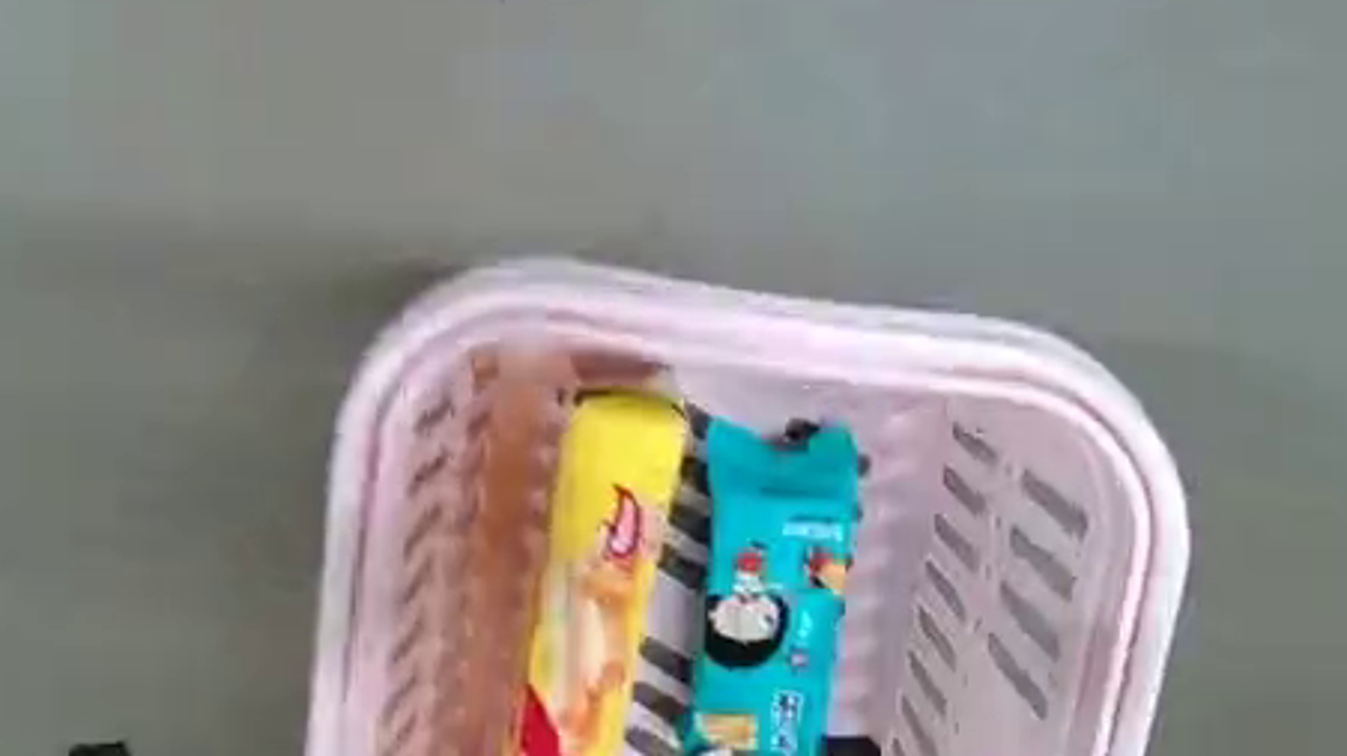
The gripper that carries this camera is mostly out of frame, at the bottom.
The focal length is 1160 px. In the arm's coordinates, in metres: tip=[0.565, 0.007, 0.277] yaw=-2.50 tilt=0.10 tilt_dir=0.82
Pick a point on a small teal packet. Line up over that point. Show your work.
Small teal packet: at (769, 596)
Going straight down, the gripper lands at: (584, 453)
Offset right in the picture ≈ 0.058 m
Offset up in the picture ≈ -0.063 m
Picture right, in the arm's axes = (cos(yaw), sin(yaw)) = (cos(-2.50), sin(-2.50)) = (-0.801, -0.598)
Picture up, in the arm's axes = (-sin(yaw), cos(yaw)) = (0.598, -0.801)
Move = offset right × picture right + offset up × picture up = 0.058 × (-0.801, -0.598) + (-0.063) × (0.598, -0.801) = (-0.084, 0.016) m
Goal = tip + move = (0.565, 0.007) + (-0.084, 0.016) = (0.481, 0.023) m
Length of the move = √((-0.084)² + 0.016²) = 0.086 m
Lined up to begin with (within 0.02 m)? 0.086 ≥ 0.02, so no
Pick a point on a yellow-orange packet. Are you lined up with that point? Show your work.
Yellow-orange packet: at (571, 742)
Going straight down, the gripper lands at: (584, 453)
Offset right in the picture ≈ -0.004 m
Offset up in the picture ≈ -0.088 m
Picture right, in the arm's axes = (cos(yaw), sin(yaw)) = (cos(-2.50), sin(-2.50)) = (-0.801, -0.598)
Picture up, in the arm's axes = (-sin(yaw), cos(yaw)) = (0.598, -0.801)
Move = offset right × picture right + offset up × picture up = -0.004 × (-0.801, -0.598) + (-0.088) × (0.598, -0.801) = (-0.049, 0.073) m
Goal = tip + move = (0.565, 0.007) + (-0.049, 0.073) = (0.516, 0.080) m
Length of the move = √((-0.049)² + 0.073²) = 0.088 m
Lined up (within 0.02 m)? 0.088 ≥ 0.02, so no
